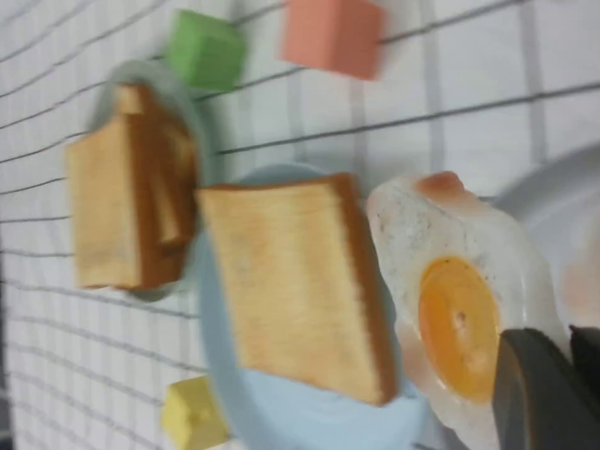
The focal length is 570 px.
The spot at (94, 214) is 50 mm above the tabletop.
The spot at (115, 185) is 51 mm above the tabletop.
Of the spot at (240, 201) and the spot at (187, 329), the spot at (187, 329) is lower.
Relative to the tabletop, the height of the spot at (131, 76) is 16 mm.
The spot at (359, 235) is 25 mm above the tabletop.
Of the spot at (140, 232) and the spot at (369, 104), the spot at (369, 104) is lower.
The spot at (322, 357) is 20 mm above the tabletop.
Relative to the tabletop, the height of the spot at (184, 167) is 19 mm.
